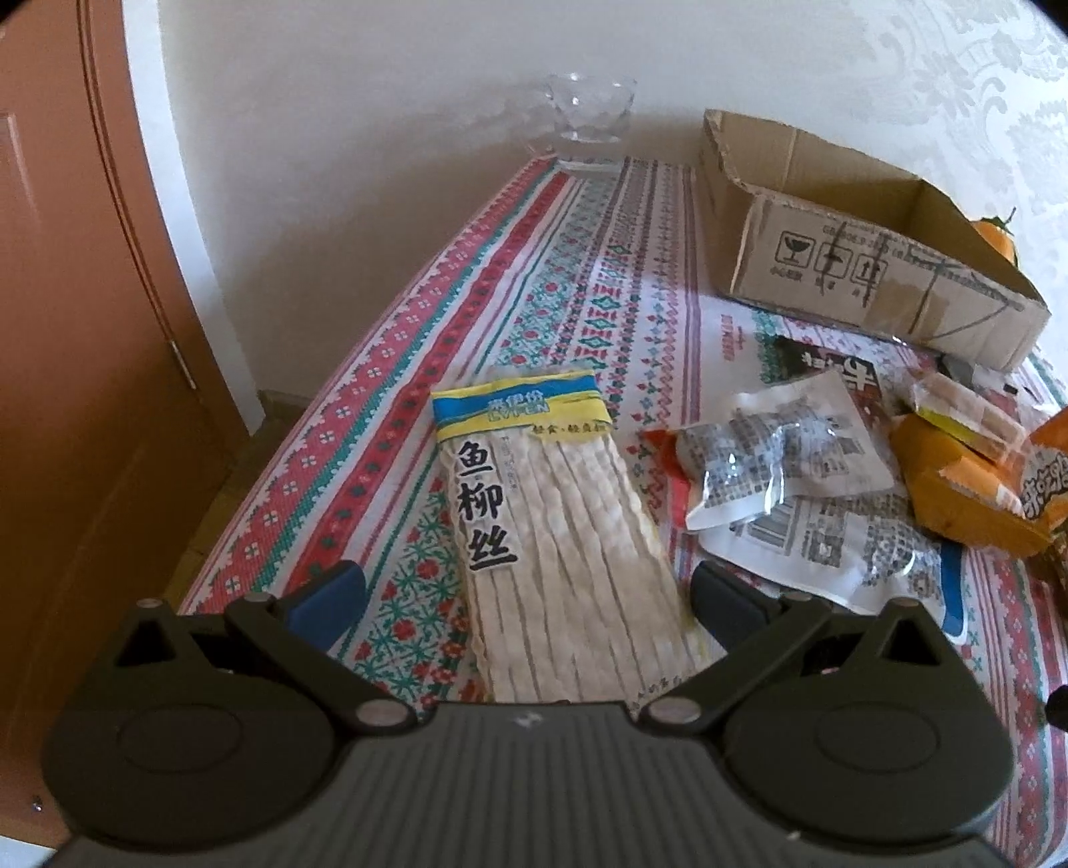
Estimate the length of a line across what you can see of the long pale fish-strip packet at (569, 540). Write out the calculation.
True span ≈ 6.3 cm
Opposite edges: (458, 558), (655, 528)
Span in pixels = √((655 - 458)² + (558 - 528)²) = 199 px
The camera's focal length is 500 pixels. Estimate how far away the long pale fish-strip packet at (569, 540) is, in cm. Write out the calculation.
Depth = focal length × true span / span in pixels = 500 × 6.3 / 199 = 15.8 cm
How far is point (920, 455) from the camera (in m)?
0.16
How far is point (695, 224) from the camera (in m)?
0.34
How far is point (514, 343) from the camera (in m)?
0.23
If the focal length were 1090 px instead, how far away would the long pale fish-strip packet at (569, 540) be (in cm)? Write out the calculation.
Depth = focal length × true span / span in pixels = 1090 × 6.3 / 199 = 34.5 cm
